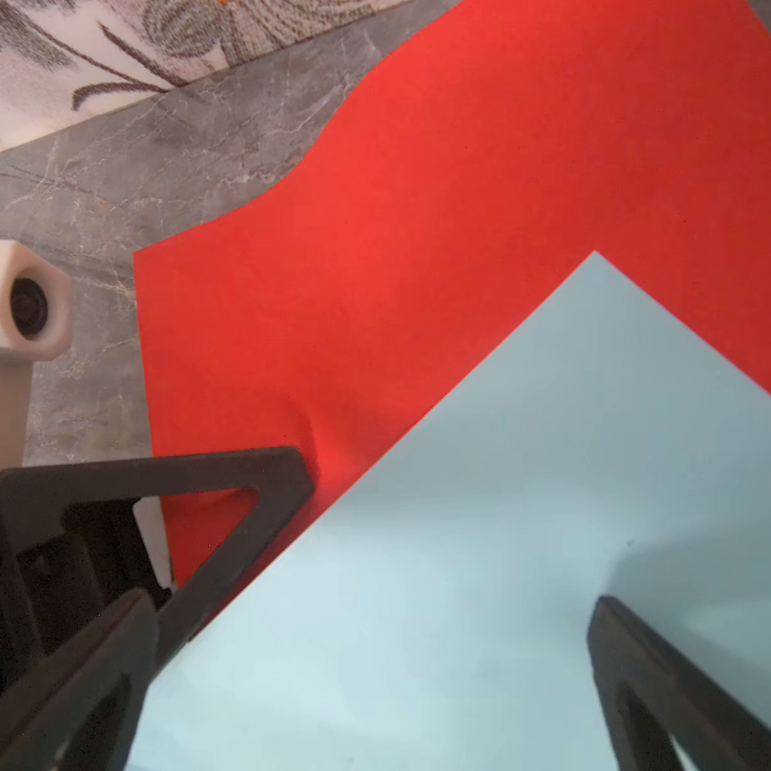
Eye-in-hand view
> Operator question: how far should I jog the arm left/right and up/down to center on the red paper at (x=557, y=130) in cm? Reply in plain English.
4.7 centimeters to the right and 9.0 centimeters up to line up with the red paper.
> Operator question: how far should I jog the arm left/right and up/down to center on the light blue sheet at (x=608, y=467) in cm? Reply in plain English.
5.3 centimeters to the right and 2.8 centimeters up to line up with the light blue sheet.
> If the hand keeps moving straight where it points, how far until the fingertips are level with the red paper in cm? Reply in plain English.
About 6.0 centimeters, forward only.
